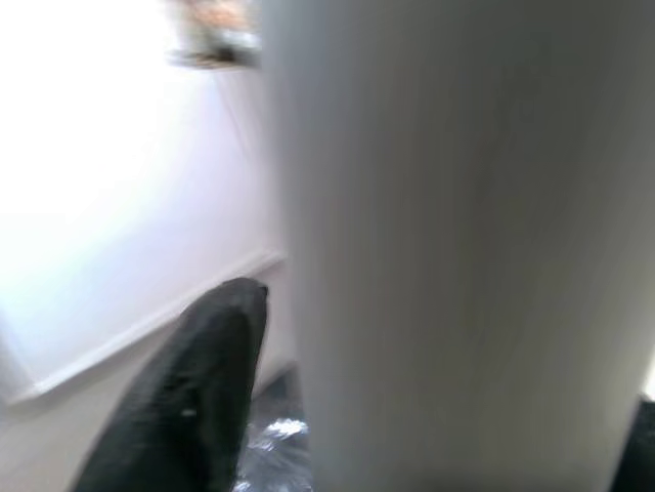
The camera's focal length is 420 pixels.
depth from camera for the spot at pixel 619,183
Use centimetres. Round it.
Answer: Maybe 4 centimetres.
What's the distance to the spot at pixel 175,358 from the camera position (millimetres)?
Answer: Depth: 67 millimetres.
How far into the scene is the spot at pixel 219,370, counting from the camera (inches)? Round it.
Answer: Estimated at 3 inches.
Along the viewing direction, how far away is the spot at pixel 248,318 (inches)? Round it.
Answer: It's roughly 3 inches from the lens.
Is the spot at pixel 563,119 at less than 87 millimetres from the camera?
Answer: Yes
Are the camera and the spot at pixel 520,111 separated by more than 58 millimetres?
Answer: No
